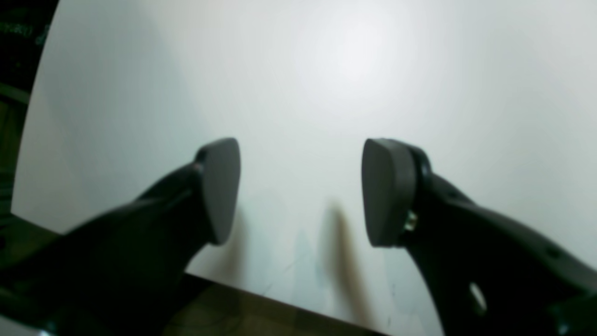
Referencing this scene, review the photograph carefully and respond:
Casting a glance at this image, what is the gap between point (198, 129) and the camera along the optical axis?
0.20 m

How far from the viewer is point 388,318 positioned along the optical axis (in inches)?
7.42

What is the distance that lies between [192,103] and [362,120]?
0.13 metres

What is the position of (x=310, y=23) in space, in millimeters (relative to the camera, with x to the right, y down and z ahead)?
(6, -113, 193)

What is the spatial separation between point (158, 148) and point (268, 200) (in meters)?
0.10

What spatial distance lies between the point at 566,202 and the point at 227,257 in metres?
0.25

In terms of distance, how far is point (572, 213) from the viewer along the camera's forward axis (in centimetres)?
17.4

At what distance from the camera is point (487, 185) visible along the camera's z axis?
0.594 feet

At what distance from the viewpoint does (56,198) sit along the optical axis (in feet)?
0.70

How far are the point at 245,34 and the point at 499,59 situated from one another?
7.42 inches

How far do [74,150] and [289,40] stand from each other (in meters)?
0.20

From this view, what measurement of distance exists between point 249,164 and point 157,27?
0.14m

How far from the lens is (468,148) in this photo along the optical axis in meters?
0.18

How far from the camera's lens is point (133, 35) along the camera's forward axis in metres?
0.21

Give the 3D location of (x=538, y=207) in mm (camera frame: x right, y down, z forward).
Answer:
(166, 26, 177)

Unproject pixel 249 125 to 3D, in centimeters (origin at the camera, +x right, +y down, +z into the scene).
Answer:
(-4.3, -3.5, 19.9)

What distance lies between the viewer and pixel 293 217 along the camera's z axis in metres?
0.20

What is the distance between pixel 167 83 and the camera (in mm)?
205
